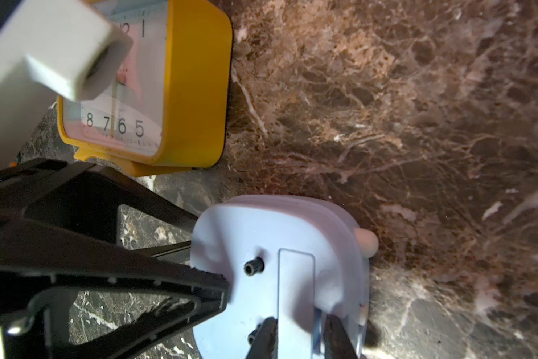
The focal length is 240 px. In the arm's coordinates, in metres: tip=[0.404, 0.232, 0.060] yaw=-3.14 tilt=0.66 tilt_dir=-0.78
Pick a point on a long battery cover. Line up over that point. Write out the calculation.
Long battery cover: at (294, 304)
Spot straight below the gripper: (305, 321)
Error right in the picture ~ -0.005 m
Error up in the picture ~ 0.006 m
Picture right, in the arm's axes = (cos(yaw), sin(yaw)) = (cos(-3.14), sin(-3.14)) = (-1.000, -0.002)
Picture up, in the arm's axes = (-sin(yaw), cos(yaw)) = (0.002, -1.000)
Move = error right * picture right + error up * picture up = -0.005 * (-1.000, -0.002) + 0.006 * (0.002, -1.000) = (0.005, -0.006) m
Target = tip + move = (0.404, 0.232) + (0.005, -0.006) = (0.409, 0.226) m
Distance to move = sqrt(0.005**2 + (-0.006)**2) = 0.008 m
Lined up before moving (within 0.02 m)? 0.008 < 0.02, so yes
